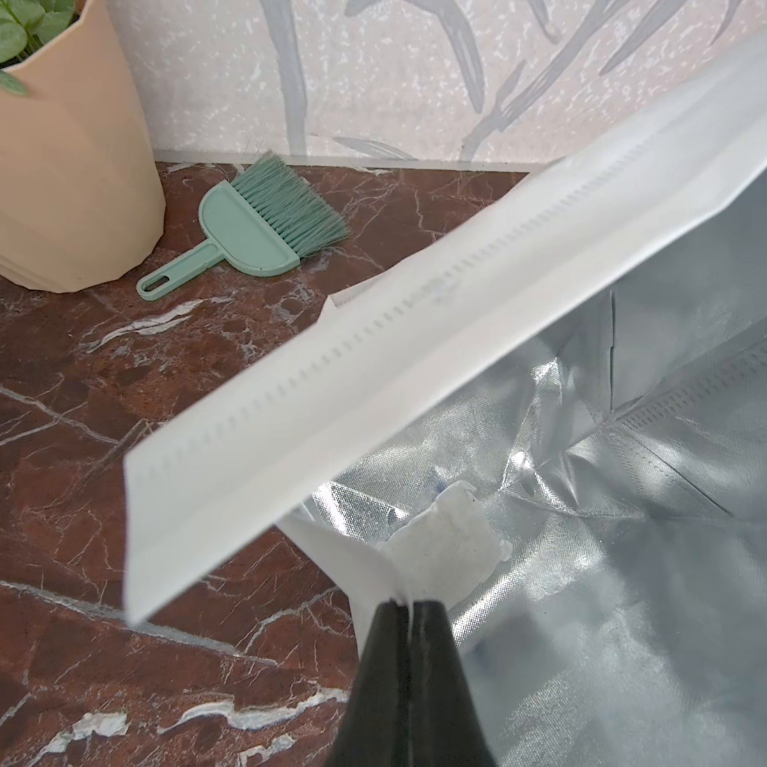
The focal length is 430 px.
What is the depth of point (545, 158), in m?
0.56
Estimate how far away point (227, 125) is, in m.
0.47
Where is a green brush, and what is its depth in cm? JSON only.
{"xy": [266, 222], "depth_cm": 43.2}
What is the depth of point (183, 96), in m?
0.44
